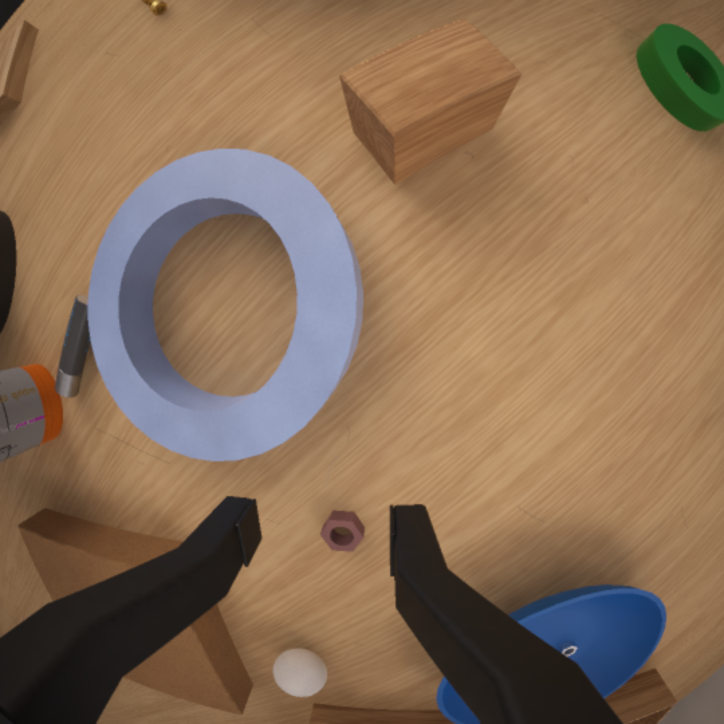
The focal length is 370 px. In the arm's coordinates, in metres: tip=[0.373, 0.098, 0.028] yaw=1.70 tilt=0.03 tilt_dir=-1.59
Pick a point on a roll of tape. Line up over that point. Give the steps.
Roll of tape: at (133, 292)
Spot straight below the gripper: (345, 456)
Error right in the picture ~ -0.087 m
Error up in the picture ~ 0.069 m
Picture right, in the arm's axes = (cos(yaw), sin(yaw)) = (cos(1.70), sin(1.70)) = (-0.129, 0.992)
Picture up, in the arm's axes = (-sin(yaw), cos(yaw)) = (-0.992, -0.129)
Move = error right * picture right + error up * picture up = -0.087 * (-0.129, 0.992) + 0.069 * (-0.992, -0.129) = (-0.057, -0.095) m
Target = tip + move = (0.373, 0.098) + (-0.057, -0.095) = (0.316, 0.003) m
Distance to move = sqrt((-0.057)**2 + (-0.095)**2) = 0.111 m
Lined up before moving (within 0.02 m)? 0.111 >= 0.02, so no
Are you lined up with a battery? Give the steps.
Battery: at (74, 350)
Spot straight below the gripper: (345, 456)
Error right in the picture ~ -0.131 m
Error up in the picture ~ 0.045 m
Picture right, in the arm's axes = (cos(yaw), sin(yaw)) = (cos(1.70), sin(1.70)) = (-0.129, 0.992)
Picture up, in the arm's axes = (-sin(yaw), cos(yaw)) = (-0.992, -0.129)
Move = error right * picture right + error up * picture up = -0.131 * (-0.129, 0.992) + 0.045 * (-0.992, -0.129) = (-0.028, -0.136) m
Target = tip + move = (0.373, 0.098) + (-0.028, -0.136) = (0.345, -0.038) m
Distance to move = sqrt((-0.028)**2 + (-0.136)**2) = 0.139 m
Lined up (within 0.02 m)? 0.139 >= 0.02, so no
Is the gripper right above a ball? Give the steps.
Ball: at (299, 672)
Spot straight below the gripper: (345, 456)
Error right in the picture ~ -0.029 m
Error up in the picture ~ -0.119 m
Picture right, in the arm's axes = (cos(yaw), sin(yaw)) = (cos(1.70), sin(1.70)) = (-0.129, 0.992)
Picture up, in the arm's axes = (-sin(yaw), cos(yaw)) = (-0.992, -0.129)
Move = error right * picture right + error up * picture up = -0.029 * (-0.129, 0.992) + (-0.119) * (-0.992, -0.129) = (0.122, -0.013) m
Target = tip + move = (0.373, 0.098) + (0.122, -0.013) = (0.495, 0.085) m
Distance to move = sqrt(0.122**2 + (-0.013)**2) = 0.123 m
Lined up (within 0.02 m)? 0.123 >= 0.02, so no
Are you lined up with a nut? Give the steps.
Nut: at (338, 538)
Spot straight below the gripper: (345, 456)
Error right in the picture ~ -0.005 m
Error up in the picture ~ -0.039 m
Picture right, in the arm's axes = (cos(yaw), sin(yaw)) = (cos(1.70), sin(1.70)) = (-0.129, 0.992)
Picture up, in the arm's axes = (-sin(yaw), cos(yaw)) = (-0.992, -0.129)
Move = error right * picture right + error up * picture up = -0.005 * (-0.129, 0.992) + (-0.039) * (-0.992, -0.129) = (0.039, 0.000) m
Target = tip + move = (0.373, 0.098) + (0.039, 0.000) = (0.412, 0.098) m
Distance to move = sqrt(0.039**2 + 0.000**2) = 0.039 m
Lined up (within 0.02 m)? 0.039 >= 0.02, so no
